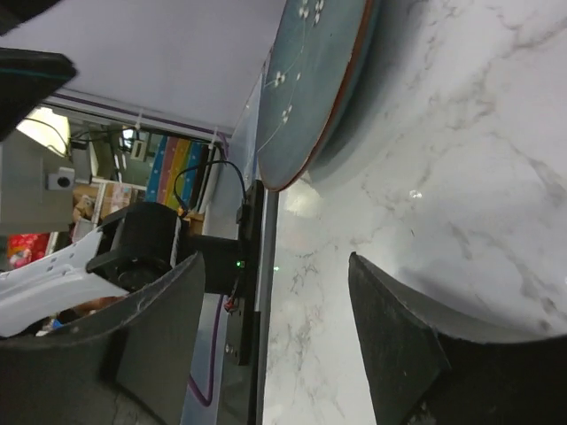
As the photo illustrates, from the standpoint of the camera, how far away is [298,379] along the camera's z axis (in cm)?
23.0

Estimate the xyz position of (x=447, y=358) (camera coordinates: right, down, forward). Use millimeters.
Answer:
(30, 26, 61)

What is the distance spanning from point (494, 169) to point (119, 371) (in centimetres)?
12.1

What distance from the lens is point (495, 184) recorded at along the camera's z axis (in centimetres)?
11.2

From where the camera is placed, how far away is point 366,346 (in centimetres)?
12.0

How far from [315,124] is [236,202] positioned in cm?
28.8

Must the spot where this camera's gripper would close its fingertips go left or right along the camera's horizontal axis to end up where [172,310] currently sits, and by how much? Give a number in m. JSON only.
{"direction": "left", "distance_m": 0.030}

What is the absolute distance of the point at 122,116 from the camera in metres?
0.638

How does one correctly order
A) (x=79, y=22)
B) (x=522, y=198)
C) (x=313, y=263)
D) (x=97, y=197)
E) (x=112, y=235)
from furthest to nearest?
(x=97, y=197)
(x=79, y=22)
(x=112, y=235)
(x=313, y=263)
(x=522, y=198)

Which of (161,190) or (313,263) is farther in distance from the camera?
(161,190)

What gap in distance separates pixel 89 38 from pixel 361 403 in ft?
1.927

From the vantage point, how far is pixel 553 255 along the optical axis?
0.092 metres

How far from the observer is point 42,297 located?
356 mm

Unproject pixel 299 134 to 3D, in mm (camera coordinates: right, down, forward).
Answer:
(14, -64, 279)

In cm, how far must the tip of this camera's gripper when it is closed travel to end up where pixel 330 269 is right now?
7.3

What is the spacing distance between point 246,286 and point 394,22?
0.872 feet

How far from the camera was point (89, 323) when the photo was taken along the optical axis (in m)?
0.077

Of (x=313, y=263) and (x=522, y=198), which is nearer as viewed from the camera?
(x=522, y=198)

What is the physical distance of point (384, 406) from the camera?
99mm

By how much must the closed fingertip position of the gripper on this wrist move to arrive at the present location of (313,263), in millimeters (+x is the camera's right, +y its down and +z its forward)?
(23, 14, 89)

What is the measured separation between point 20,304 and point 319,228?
1.110ft

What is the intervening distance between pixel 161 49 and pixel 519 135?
530 mm

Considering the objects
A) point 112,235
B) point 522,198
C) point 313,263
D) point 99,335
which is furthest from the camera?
point 112,235

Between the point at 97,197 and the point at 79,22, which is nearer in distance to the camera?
the point at 79,22

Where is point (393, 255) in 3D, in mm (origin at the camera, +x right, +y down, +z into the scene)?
(51, 19, 156)

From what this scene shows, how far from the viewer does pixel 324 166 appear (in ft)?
0.810

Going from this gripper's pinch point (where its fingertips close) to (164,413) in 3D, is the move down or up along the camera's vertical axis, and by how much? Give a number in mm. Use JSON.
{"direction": "down", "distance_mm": 34}
